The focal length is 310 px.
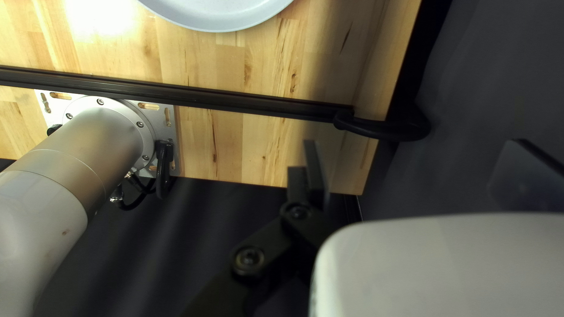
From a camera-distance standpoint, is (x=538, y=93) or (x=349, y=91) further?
(x=349, y=91)

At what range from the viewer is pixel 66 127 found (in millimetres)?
363

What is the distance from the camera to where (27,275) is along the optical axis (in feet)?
0.82

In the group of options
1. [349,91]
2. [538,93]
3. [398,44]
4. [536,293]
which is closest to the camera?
[536,293]

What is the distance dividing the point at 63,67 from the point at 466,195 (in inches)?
20.93

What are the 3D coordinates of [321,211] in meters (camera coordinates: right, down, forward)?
(0.014, 0.019, 0.105)

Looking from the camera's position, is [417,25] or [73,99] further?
[417,25]

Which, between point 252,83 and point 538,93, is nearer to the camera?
point 538,93

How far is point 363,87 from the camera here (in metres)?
0.39

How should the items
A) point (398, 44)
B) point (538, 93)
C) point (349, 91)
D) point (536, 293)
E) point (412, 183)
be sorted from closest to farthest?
point (536, 293), point (538, 93), point (398, 44), point (349, 91), point (412, 183)

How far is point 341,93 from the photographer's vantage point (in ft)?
1.31

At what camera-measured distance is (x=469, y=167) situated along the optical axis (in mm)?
377

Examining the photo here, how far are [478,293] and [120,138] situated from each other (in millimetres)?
409

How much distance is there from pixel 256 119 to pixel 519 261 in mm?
377

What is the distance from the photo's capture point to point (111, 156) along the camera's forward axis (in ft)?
1.21

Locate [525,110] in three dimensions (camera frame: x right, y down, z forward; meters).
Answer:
(0.242, -0.046, 0.307)

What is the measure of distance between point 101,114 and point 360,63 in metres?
0.33

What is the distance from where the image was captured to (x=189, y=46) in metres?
0.38

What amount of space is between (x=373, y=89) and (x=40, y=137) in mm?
484

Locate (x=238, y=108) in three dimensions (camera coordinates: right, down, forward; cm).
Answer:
(-5.3, -6.2, 39.8)

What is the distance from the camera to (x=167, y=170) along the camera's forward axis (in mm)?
467

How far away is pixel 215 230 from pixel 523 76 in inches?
20.86

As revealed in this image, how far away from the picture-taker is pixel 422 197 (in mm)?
474
